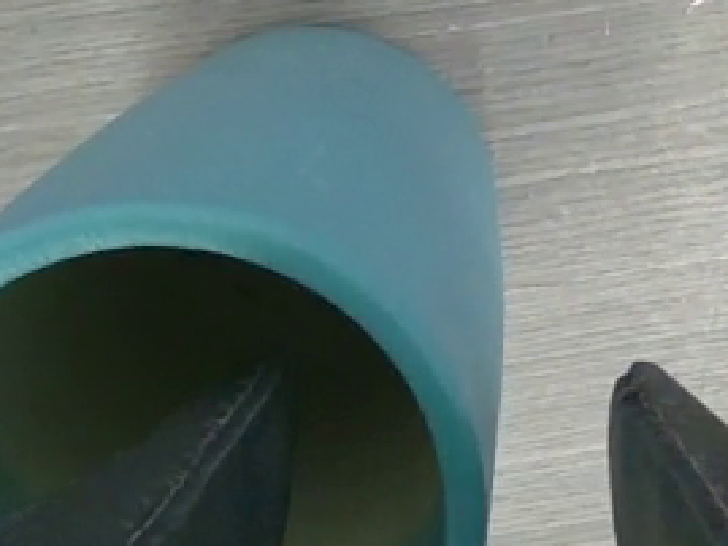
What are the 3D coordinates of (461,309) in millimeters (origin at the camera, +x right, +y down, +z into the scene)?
(12, 4, 141)

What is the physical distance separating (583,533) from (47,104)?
202 mm

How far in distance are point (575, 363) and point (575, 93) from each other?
8.0 centimetres

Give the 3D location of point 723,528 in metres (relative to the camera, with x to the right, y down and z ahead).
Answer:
(0.028, 0.020, 0.088)

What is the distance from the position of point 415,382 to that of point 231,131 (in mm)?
52

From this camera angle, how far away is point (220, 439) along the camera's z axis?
0.379ft

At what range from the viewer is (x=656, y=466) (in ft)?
0.362

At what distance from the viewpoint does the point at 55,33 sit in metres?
0.328

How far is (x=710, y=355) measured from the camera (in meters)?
0.345

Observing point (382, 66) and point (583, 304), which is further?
point (583, 304)

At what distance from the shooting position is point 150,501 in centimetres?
9.8

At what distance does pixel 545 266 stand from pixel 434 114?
9.4 centimetres

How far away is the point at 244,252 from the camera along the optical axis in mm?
119

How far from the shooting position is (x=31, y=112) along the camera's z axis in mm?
333

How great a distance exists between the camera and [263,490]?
5.14 inches

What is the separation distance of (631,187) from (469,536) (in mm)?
224

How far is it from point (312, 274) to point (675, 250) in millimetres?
240

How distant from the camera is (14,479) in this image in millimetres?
159

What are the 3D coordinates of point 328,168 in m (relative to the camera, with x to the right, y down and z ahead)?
(-0.004, -0.013, 0.148)
